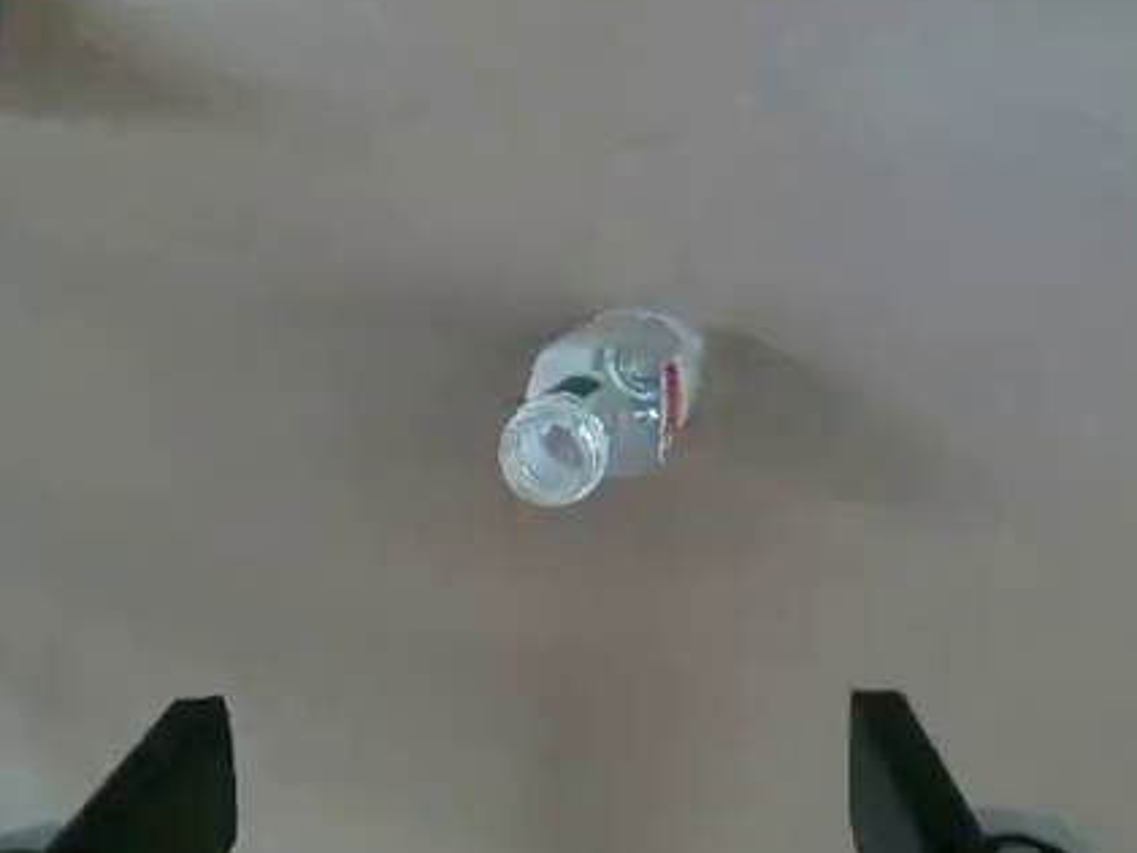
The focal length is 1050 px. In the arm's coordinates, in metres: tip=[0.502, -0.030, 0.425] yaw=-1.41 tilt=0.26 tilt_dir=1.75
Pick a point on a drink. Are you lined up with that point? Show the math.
Drink: pixel (596, 407)
Going straight down, the gripper lands at: (800, 339)
Offset right in the picture ≈ -0.064 m
Offset up in the picture ≈ -0.006 m
Picture right, in the arm's axes = (cos(yaw), sin(yaw)) = (cos(-1.41), sin(-1.41)) = (0.160, -0.987)
Picture up, in the arm's axes = (-sin(yaw), cos(yaw)) = (0.987, 0.160)
Move = offset right × picture right + offset up × picture up = -0.064 × (0.160, -0.987) + (-0.006) × (0.987, 0.160) = (-0.016, 0.062) m
New position = tip + move = (0.502, -0.030) + (-0.016, 0.062) = (0.486, 0.032) m
Distance to move = √((-0.016)² + 0.062²) = 0.064 m
Lined up (within 0.02 m)? 0.064 ≥ 0.02, so no
